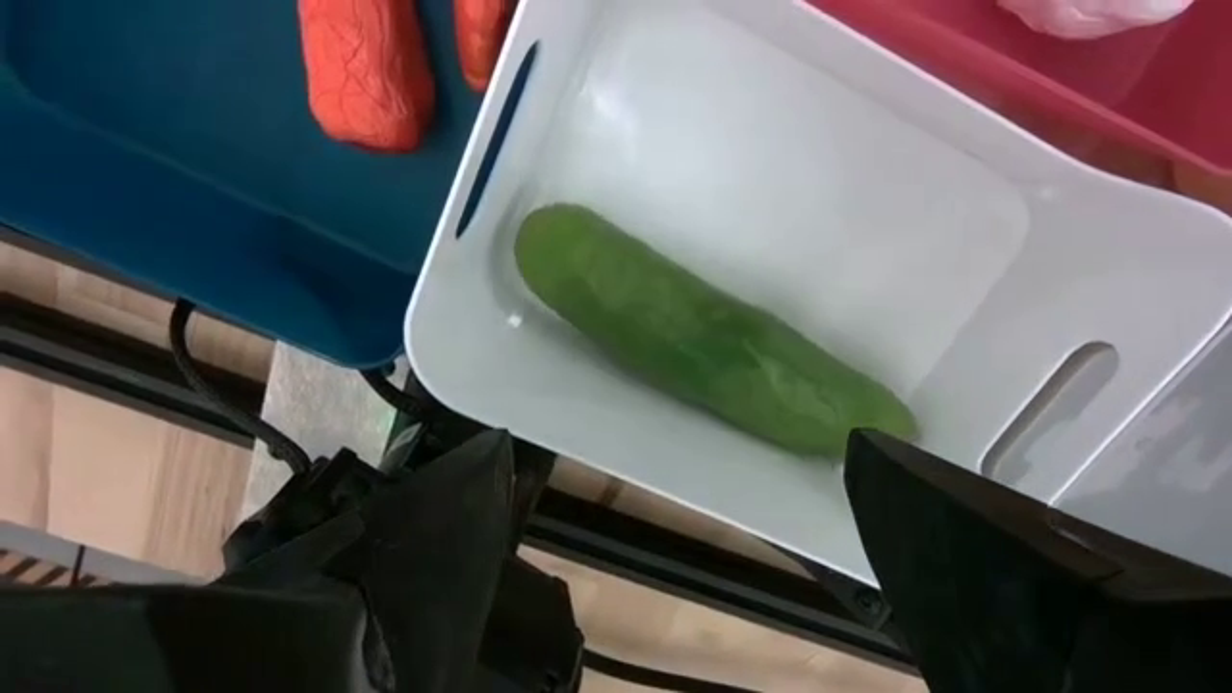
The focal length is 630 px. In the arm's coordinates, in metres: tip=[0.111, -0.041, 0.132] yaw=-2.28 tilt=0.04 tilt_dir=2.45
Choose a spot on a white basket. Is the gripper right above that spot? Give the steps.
White basket: at (720, 118)
Going straight down, the gripper lands at: (653, 286)
Gap right in the picture ≈ 0.025 m
Gap up in the picture ≈ 0.053 m
Picture right, in the arm's axes = (cos(yaw), sin(yaw)) = (cos(-2.28), sin(-2.28)) = (-0.651, -0.759)
Picture up, in the arm's axes = (-sin(yaw), cos(yaw)) = (0.759, -0.651)
Move = gap right · picture right + gap up · picture up = 0.025 · (-0.651, -0.759) + 0.053 · (0.759, -0.651) = (0.024, -0.053) m
Goal = tip + move = (0.111, -0.041) + (0.024, -0.053) = (0.135, -0.094) m
Length of the move = √(0.024² + (-0.053)²) = 0.058 m
Lined up (within 0.02 m)? 0.058 ≥ 0.02, so no
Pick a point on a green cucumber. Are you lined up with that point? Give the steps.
Green cucumber: at (703, 345)
Going straight down, the gripper lands at: (653, 286)
Gap right in the picture ≈ 0.017 m
Gap up in the picture ≈ -0.018 m
Picture right, in the arm's axes = (cos(yaw), sin(yaw)) = (cos(-2.28), sin(-2.28)) = (-0.651, -0.759)
Picture up, in the arm's axes = (-sin(yaw), cos(yaw)) = (0.759, -0.651)
Move = gap right · picture right + gap up · picture up = 0.017 · (-0.651, -0.759) + (-0.018) · (0.759, -0.651) = (-0.025, -0.001) m
Goal = tip + move = (0.111, -0.041) + (-0.025, -0.001) = (0.086, -0.042) m
Length of the move = √((-0.025)² + (-0.001)²) = 0.025 m
Lined up (within 0.02 m)? 0.025 ≥ 0.02, so no
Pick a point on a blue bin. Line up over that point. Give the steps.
Blue bin: at (178, 174)
Going straight down, the gripper lands at: (653, 286)
Gap right in the picture ≈ -0.172 m
Gap up in the picture ≈ 0.036 m
Picture right, in the arm's axes = (cos(yaw), sin(yaw)) = (cos(-2.28), sin(-2.28)) = (-0.651, -0.759)
Picture up, in the arm's axes = (-sin(yaw), cos(yaw)) = (0.759, -0.651)
Move = gap right · picture right + gap up · picture up = -0.172 · (-0.651, -0.759) + 0.036 · (0.759, -0.651) = (0.139, 0.107) m
Goal = tip + move = (0.111, -0.041) + (0.139, 0.107) = (0.250, 0.066) m
Length of the move = √(0.139² + 0.107²) = 0.175 m
Lined up before moving (within 0.02 m)? 0.175 ≥ 0.02, so no
